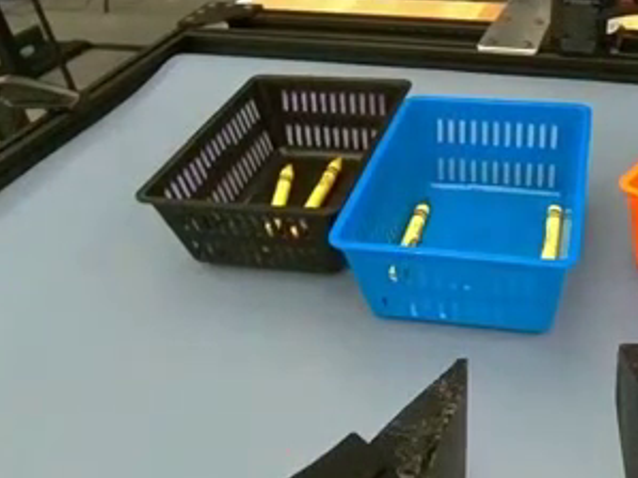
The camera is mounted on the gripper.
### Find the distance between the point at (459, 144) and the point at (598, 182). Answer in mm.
About 93 mm.

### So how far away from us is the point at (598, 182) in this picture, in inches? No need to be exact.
About 16 in.

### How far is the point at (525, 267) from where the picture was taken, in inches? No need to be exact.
About 11 in.

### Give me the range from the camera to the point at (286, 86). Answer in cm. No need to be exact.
About 48 cm.

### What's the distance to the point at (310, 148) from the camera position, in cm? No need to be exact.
About 50 cm.

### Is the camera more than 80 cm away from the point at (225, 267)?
No.

